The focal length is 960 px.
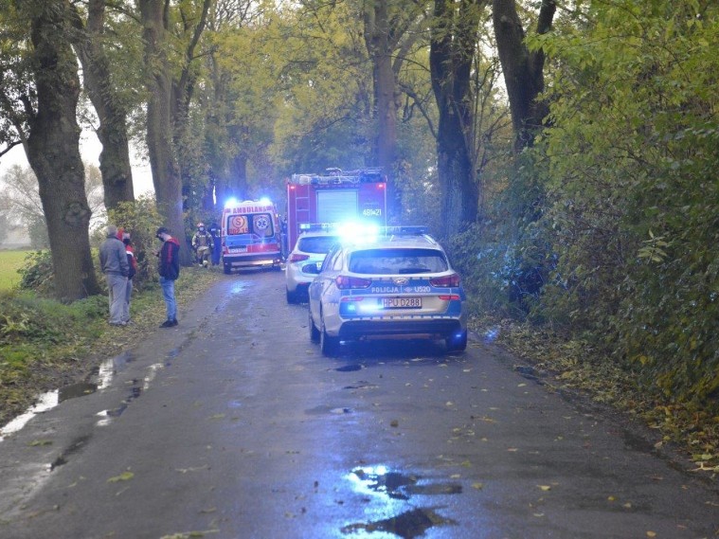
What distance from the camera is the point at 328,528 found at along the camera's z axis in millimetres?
5471

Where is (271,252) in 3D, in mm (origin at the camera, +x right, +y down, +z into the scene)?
(-3397, -658, 37064)

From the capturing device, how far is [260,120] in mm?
53700

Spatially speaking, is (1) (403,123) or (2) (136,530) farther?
(1) (403,123)

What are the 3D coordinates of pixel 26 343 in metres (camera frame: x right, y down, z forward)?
(-4.87, 1.08, 14.00)

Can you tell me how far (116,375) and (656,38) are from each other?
317 inches

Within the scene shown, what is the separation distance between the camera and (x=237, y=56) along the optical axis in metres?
39.0

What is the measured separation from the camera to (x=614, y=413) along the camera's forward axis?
898 centimetres

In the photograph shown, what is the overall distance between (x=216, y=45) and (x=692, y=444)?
3338 centimetres

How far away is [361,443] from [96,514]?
7.95ft

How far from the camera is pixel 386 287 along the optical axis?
12.8 m

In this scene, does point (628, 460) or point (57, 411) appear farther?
point (57, 411)

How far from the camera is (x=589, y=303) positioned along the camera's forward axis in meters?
12.5

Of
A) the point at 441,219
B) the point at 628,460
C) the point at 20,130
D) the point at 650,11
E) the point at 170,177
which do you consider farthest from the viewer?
the point at 170,177

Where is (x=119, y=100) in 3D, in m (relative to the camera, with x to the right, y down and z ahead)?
(-5.71, -4.01, 22.85)

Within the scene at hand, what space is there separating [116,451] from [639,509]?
412cm

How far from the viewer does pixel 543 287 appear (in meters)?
14.3

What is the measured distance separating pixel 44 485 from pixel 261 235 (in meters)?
30.2

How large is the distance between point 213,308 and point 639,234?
1392 cm

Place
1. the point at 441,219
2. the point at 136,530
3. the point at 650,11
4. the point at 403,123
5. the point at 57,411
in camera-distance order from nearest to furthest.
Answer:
the point at 136,530 < the point at 57,411 < the point at 650,11 < the point at 441,219 < the point at 403,123

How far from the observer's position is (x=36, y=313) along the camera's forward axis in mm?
15592

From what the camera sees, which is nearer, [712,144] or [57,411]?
[712,144]

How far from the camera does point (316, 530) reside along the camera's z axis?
5.42m
